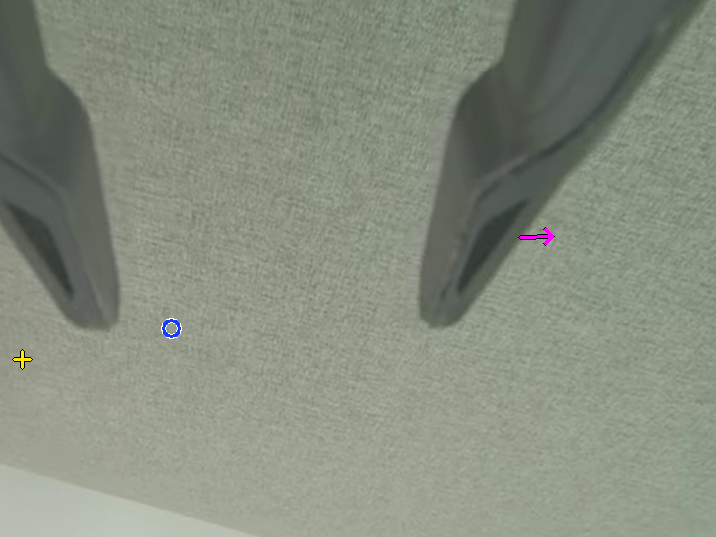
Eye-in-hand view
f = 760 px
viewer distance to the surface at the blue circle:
31.6 cm
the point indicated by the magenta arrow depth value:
26.1 cm
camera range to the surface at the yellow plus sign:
35.0 cm
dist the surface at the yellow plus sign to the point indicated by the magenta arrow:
25.3 cm
